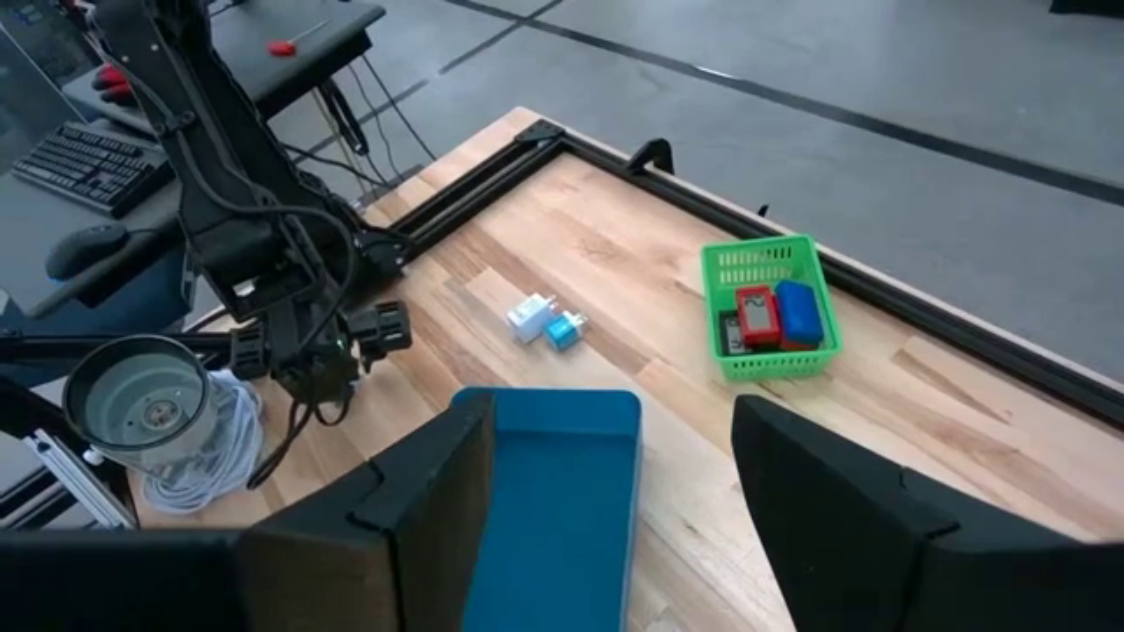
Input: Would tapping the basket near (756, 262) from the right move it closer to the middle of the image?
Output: yes
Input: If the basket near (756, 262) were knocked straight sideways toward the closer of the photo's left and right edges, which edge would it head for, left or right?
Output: right
